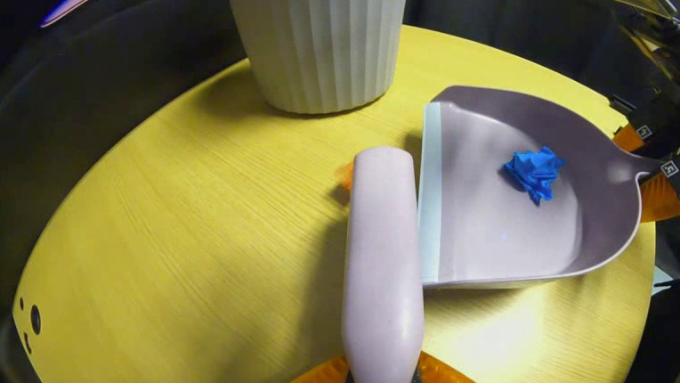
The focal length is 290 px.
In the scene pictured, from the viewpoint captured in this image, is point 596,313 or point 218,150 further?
point 218,150

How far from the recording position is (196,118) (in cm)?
41.7

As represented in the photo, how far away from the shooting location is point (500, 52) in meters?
0.502

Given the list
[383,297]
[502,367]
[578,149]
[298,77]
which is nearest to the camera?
[383,297]

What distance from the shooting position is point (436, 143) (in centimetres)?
26.4

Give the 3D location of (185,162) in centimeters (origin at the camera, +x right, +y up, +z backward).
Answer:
(-21.6, 5.2, -35.6)

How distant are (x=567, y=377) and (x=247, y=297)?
311 millimetres

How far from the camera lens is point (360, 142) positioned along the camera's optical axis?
0.343 m

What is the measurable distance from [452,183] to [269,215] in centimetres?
18.7

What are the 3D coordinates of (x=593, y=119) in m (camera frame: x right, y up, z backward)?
(0.455, 0.177, -0.358)

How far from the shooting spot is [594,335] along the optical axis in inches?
6.04

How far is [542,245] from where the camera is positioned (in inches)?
8.00

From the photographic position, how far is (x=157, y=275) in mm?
259

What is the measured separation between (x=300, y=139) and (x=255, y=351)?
0.275m

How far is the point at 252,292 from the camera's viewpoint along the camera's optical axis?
0.240 metres

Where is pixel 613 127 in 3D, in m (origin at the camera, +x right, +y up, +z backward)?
(0.511, 0.170, -0.346)

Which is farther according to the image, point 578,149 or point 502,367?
point 578,149

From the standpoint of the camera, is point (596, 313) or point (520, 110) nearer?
point (596, 313)

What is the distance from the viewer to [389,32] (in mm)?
290

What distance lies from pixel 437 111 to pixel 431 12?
2.066 ft

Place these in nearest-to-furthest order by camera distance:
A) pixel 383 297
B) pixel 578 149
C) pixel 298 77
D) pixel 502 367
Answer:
pixel 383 297
pixel 502 367
pixel 578 149
pixel 298 77

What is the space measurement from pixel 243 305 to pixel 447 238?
196mm

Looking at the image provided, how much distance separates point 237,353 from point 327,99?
0.335 metres
